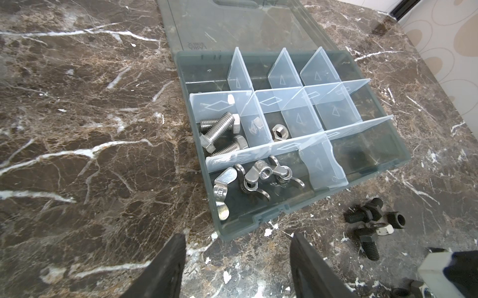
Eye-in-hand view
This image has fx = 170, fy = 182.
> Right or left: which way to slide the gripper toward the black nut at 397,219? Answer in a sentence.
Relative to my fingers, the black nut at 397,219 is on my right.
> how far left-right is the silver hex nut at 280,131 relative to the hand
Answer in a sentence.
To line the gripper up with the silver hex nut at 280,131, it needs to move 6.5 cm right.
> Advance the TCP 10 cm along its approach direction: would it remain short of the silver hex nut at 280,131? (yes/no)
Yes
> How far must you still advance to be level with the black nut at 397,219? Answer in a sentence.
The along-axis distance from the fingertips to the black nut at 397,219 works out to 12.0 cm.
